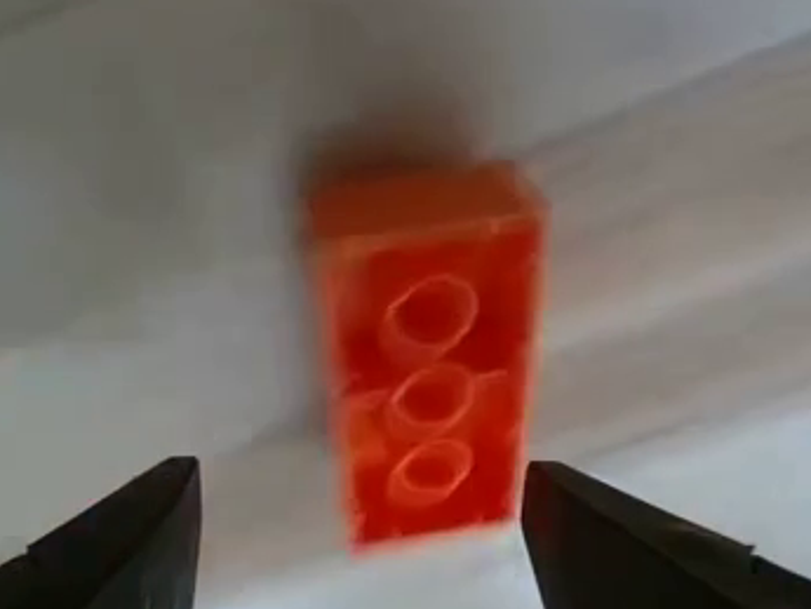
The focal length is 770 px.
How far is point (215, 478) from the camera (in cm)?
15.3
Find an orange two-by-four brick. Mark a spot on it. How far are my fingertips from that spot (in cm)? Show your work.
Where the fingertips would meet: at (369, 492), depth ~ 10.9 cm
Orange two-by-four brick: at (426, 236), depth ~ 10.2 cm
Forward = object depth - fingertip depth = 10.2 - 10.9 = -0.7 cm
Right of the fingertips ~ 0.7 cm
Down from the fingertips ~ -3.5 cm
Distance = sqrt(forward**2 + right**2 + down**2) = sqrt((-0.7)**2 + 0.7**2 + (-3.5)**2) = 3.6 cm
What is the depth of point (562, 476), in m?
0.099
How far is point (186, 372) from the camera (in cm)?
13.7
